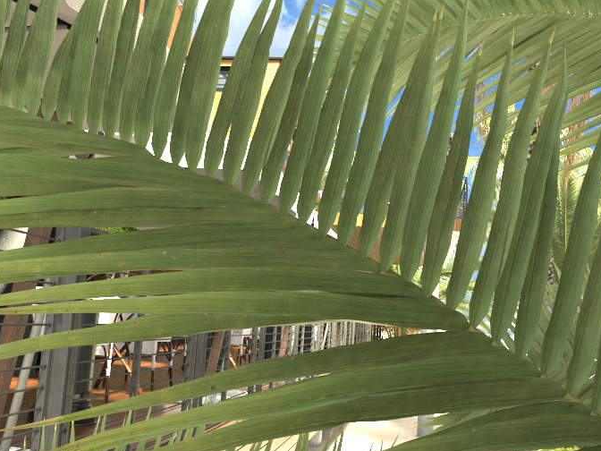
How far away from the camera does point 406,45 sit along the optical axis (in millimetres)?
1793

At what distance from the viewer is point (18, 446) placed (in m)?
3.84

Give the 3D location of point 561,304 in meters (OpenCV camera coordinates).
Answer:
(0.17, 0.05, 0.54)

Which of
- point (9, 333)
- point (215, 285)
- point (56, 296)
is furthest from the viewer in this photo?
point (9, 333)

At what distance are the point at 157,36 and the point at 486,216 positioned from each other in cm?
34

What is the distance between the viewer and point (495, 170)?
1.99 ft

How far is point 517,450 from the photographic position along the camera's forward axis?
0.38 m

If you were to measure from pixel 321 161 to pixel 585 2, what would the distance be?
37.7 inches

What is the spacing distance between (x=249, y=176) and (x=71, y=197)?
0.57 feet

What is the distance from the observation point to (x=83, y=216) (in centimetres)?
47

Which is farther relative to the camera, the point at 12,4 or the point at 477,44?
the point at 12,4

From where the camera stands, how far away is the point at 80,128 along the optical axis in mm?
659

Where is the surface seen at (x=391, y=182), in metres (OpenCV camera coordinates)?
(0.07, -0.03, 0.60)

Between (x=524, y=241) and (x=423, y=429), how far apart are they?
1912cm

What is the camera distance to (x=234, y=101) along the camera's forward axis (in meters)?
0.68

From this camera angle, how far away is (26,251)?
0.45 metres

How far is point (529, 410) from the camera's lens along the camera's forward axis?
0.45 m

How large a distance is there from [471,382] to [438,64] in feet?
4.28

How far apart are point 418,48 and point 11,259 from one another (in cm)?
143

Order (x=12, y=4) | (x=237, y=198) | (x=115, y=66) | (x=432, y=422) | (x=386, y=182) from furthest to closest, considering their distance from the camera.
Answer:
(x=12, y=4)
(x=432, y=422)
(x=115, y=66)
(x=386, y=182)
(x=237, y=198)

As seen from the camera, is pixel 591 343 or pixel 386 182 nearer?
pixel 591 343

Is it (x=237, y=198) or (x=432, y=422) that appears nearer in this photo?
(x=237, y=198)

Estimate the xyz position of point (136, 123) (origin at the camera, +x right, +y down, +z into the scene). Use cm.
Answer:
(-14, -9, 65)
